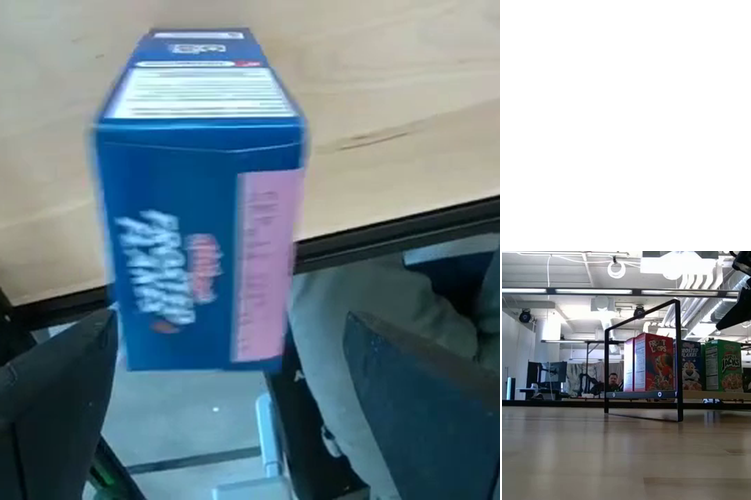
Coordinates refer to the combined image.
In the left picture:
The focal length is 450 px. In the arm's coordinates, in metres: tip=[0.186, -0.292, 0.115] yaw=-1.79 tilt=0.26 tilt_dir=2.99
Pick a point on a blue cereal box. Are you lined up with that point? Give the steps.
Blue cereal box: pixel (200, 208)
Going straight down, the gripper lands at: (235, 319)
Gap right in the image ≈ -0.009 m
Gap up in the image ≈ 0.032 m
Image right, in the arm's axes = (cos(yaw), sin(yaw)) = (cos(-1.79), sin(-1.79)) = (-0.217, -0.976)
Image up, in the arm's axes = (-sin(yaw), cos(yaw)) = (0.976, -0.217)
Move = gap right × image right + gap up × image up = -0.009 × (-0.217, -0.976) + 0.032 × (0.976, -0.217) = (0.033, 0.002) m
Target = tip + move = (0.186, -0.292) + (0.033, 0.002) = (0.219, -0.290) m
Length of the move = √(0.033² + 0.002²) = 0.033 m
Lined up (within 0.02 m)? 0.033 ≥ 0.02, so no
